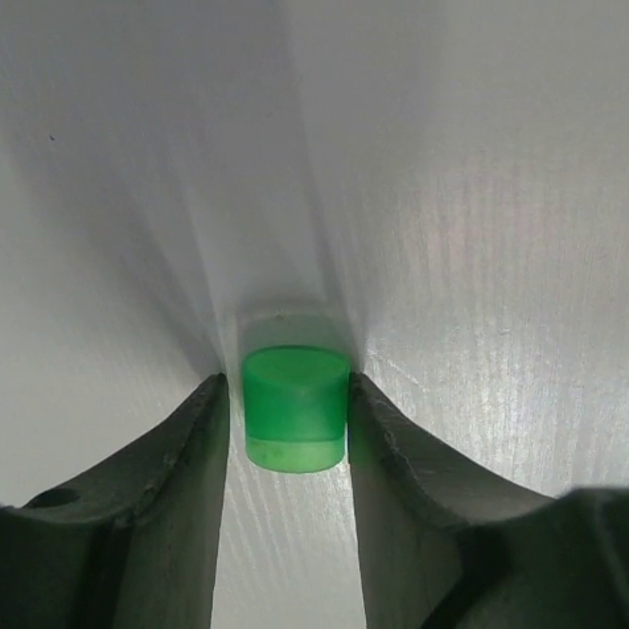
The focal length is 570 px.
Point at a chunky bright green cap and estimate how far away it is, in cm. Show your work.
Location: (296, 377)
Edges: (296, 346), (296, 472)
Size in pixels = 472 - 346 = 126 px
Real size ≈ 3.2 cm
Distance = focal length * real size / size in pixels = 570 * 3.2 / 126 = 14.5 cm
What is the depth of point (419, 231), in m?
0.124
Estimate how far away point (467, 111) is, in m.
0.109
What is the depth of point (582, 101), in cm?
10.8
